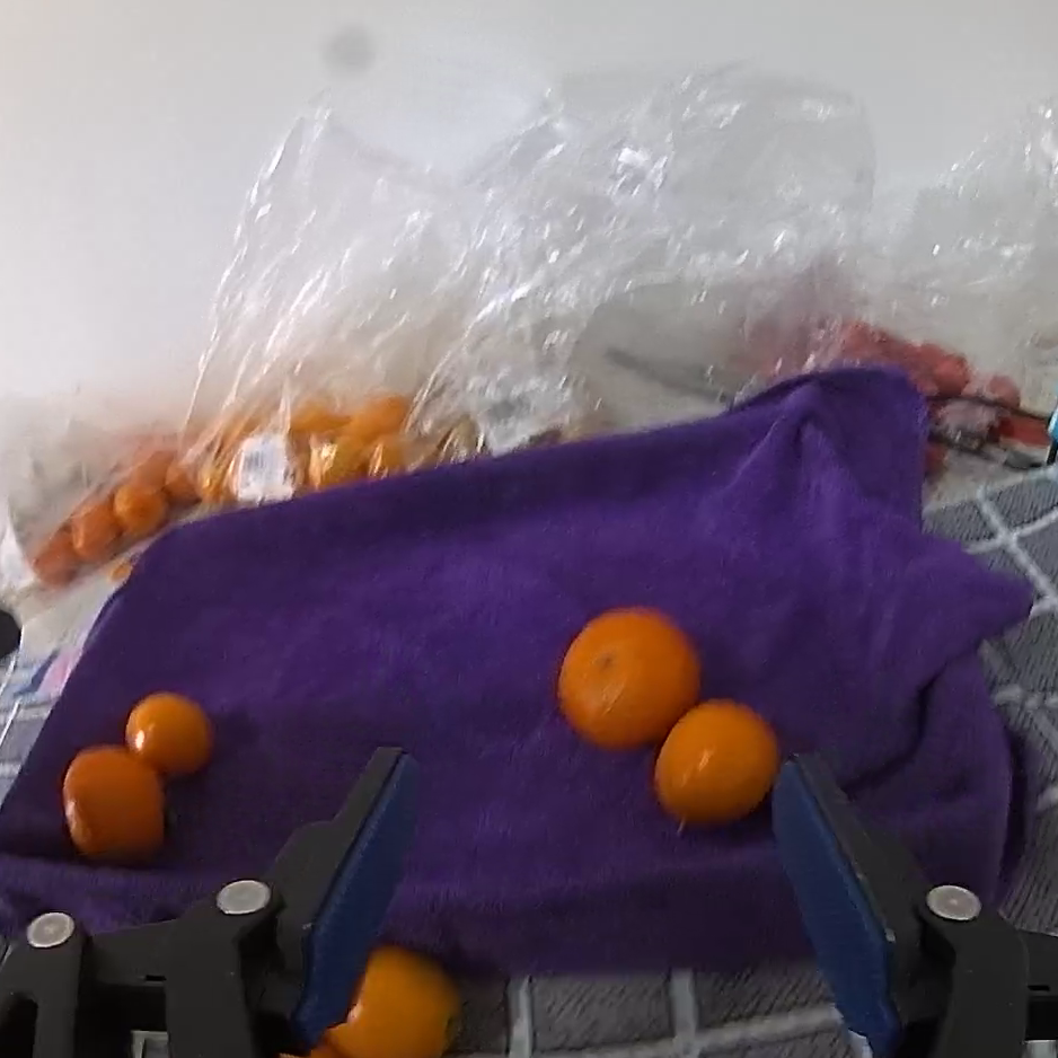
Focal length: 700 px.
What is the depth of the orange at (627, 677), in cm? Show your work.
Physical size ≈ 4.2 cm
Opposite edges: (579, 732), (674, 625)
Size in pixels = √((674 - 579)² + (732 - 625)²) = 143 px
Depth = focal length × physical size / size in pixels = 700 × 4.2 / 143 = 20.6 cm
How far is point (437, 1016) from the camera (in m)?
0.139
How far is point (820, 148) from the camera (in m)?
0.217
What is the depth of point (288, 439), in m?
0.360
